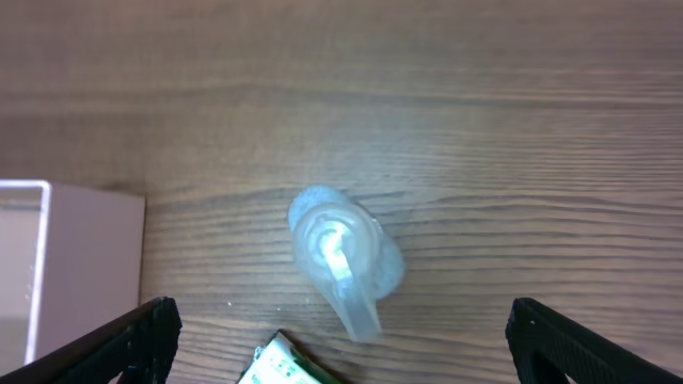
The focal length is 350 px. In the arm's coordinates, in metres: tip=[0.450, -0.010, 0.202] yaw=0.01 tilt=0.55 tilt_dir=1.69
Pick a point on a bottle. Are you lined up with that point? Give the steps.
Bottle: pixel (347, 255)
Spot straight below the gripper: (349, 276)
Offset right in the picture ≈ -0.001 m
Offset up in the picture ≈ 0.012 m
Picture right, in the arm's axes = (cos(yaw), sin(yaw)) = (cos(0.01), sin(0.01)) = (1.000, 0.010)
Picture up, in the arm's axes = (-sin(yaw), cos(yaw)) = (-0.010, 1.000)
Move = offset right × picture right + offset up × picture up = -0.001 × (1.000, 0.010) + 0.012 × (-0.010, 1.000) = (-0.001, 0.012) m
New position = tip + move = (0.450, -0.010) + (-0.001, 0.012) = (0.449, 0.002) m
Distance to move = √((-0.001)² + 0.012²) = 0.012 m
Lined up (within 0.02 m)? 0.012 < 0.02, so yes
